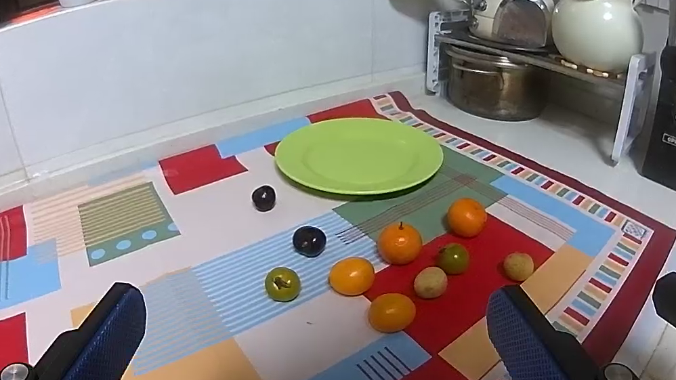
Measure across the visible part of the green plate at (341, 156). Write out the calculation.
True size ≈ 21.8 cm
Opposite edges: (275, 156), (442, 156)
Apparent size = 442 − 275 = 167 px
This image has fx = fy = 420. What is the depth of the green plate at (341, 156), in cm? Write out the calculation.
Depth = focal length × true size / apparent size = 420 × 21.8 / 167 = 54.8 cm
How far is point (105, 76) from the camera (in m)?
0.485
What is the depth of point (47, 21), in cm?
41.2
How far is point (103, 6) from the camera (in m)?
0.448
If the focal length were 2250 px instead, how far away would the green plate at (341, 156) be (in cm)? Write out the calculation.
Depth = focal length × true size / apparent size = 2250 × 21.8 / 167 = 293.7 cm
